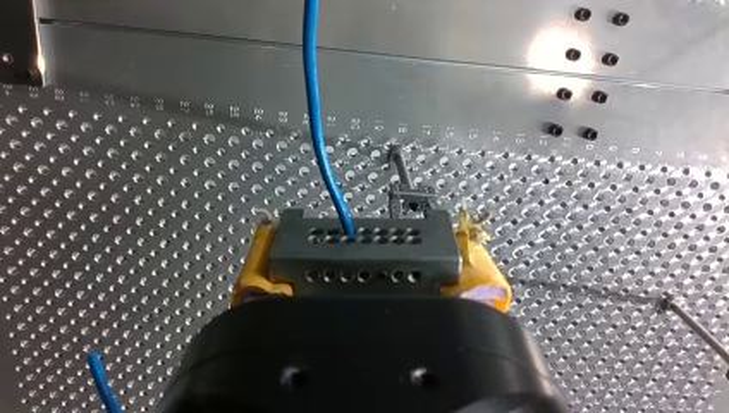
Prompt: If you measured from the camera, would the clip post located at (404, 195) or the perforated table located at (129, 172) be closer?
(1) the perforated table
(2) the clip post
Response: (2)

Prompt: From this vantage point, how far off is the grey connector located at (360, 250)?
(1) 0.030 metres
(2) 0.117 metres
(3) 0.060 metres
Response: (2)

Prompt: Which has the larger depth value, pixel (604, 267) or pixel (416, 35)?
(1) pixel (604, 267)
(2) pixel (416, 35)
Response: (1)

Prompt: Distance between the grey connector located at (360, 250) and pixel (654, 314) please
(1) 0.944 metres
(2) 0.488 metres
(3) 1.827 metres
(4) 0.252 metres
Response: (2)

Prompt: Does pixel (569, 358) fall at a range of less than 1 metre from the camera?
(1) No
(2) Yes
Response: (2)

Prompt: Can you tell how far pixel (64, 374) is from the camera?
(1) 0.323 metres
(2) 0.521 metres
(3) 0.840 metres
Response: (2)

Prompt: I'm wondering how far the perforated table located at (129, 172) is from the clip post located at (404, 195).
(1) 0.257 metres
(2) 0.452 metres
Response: (1)

